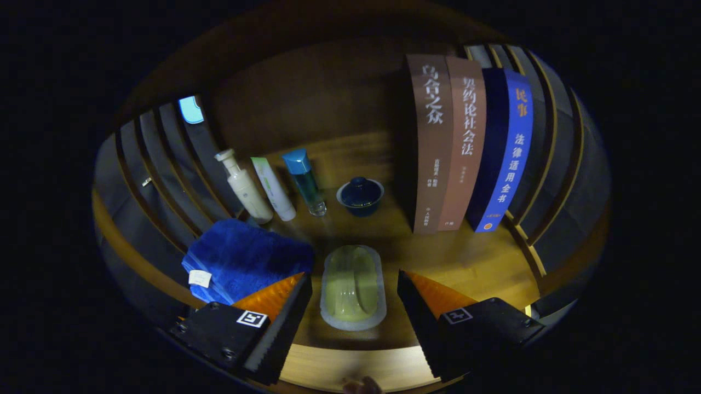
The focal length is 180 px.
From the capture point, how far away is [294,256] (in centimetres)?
20.2

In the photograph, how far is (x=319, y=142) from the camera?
0.317m

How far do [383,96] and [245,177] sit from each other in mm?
288

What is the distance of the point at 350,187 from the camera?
0.948 feet

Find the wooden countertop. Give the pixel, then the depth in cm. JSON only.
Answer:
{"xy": [471, 262], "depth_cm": 19.5}

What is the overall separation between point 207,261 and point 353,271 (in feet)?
0.692

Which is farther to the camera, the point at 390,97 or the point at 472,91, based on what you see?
the point at 390,97

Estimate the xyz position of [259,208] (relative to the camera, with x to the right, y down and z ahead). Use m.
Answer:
(-0.182, 0.010, 0.309)

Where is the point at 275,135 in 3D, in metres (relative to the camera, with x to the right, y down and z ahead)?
(-0.157, -0.154, 0.304)

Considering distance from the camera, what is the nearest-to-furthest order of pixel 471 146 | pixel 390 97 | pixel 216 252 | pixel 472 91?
pixel 472 91 → pixel 471 146 → pixel 216 252 → pixel 390 97

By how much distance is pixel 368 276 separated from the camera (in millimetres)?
184

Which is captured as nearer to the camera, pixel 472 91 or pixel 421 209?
pixel 472 91

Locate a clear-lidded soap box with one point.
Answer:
[353, 287]

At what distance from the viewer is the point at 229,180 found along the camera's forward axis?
0.852ft

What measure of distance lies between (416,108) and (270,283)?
0.840 ft

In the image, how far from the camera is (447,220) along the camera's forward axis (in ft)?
0.765

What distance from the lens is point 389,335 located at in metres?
0.145

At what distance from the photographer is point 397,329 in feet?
0.489

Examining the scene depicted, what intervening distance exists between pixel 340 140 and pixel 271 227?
0.234m

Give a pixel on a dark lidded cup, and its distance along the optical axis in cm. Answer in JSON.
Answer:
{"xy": [360, 196], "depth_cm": 27.4}
